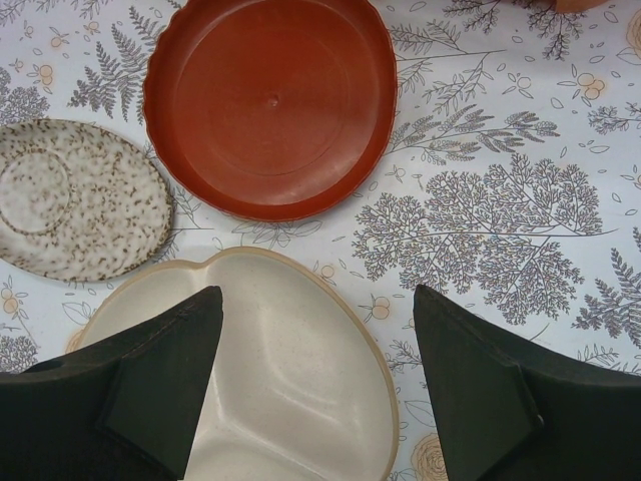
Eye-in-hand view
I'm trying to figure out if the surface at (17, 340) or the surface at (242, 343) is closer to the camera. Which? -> The surface at (242, 343) sits closer.
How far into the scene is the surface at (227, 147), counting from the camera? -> Around 27.7 cm.
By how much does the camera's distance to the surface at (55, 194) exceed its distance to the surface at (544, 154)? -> Looks like 4.5 cm.
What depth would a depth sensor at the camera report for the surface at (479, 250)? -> Roughly 25.2 cm.
